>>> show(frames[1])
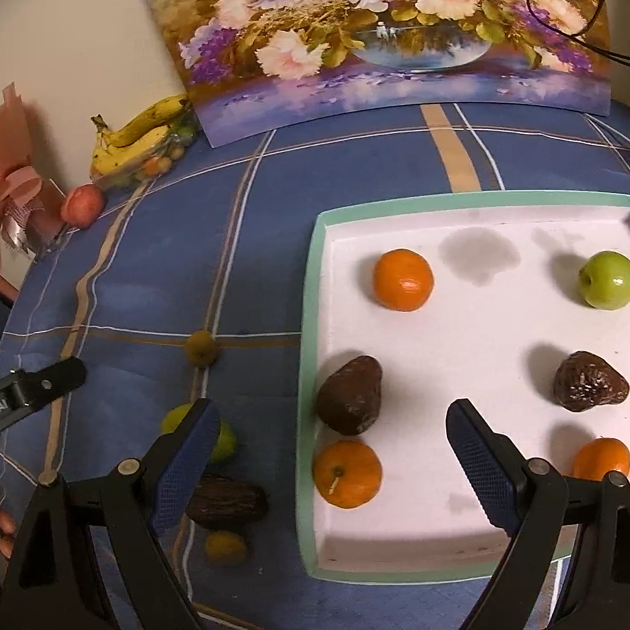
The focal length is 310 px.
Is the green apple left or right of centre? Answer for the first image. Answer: right
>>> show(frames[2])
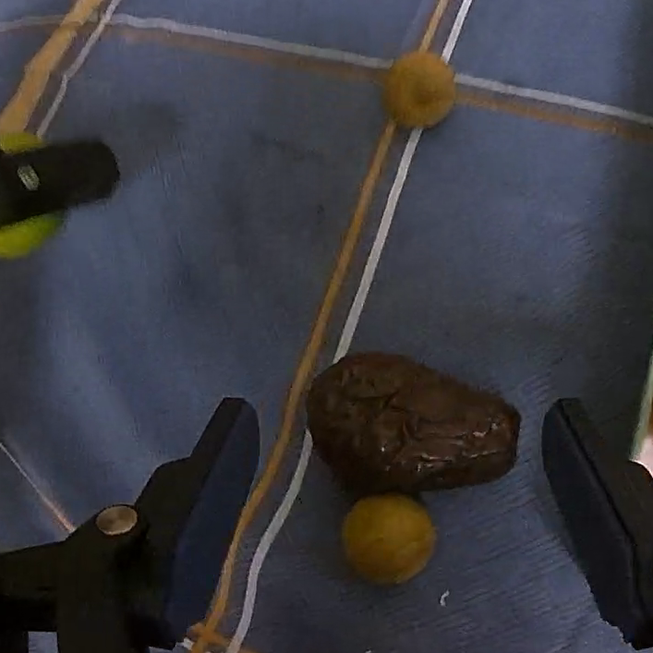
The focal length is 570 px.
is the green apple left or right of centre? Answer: left
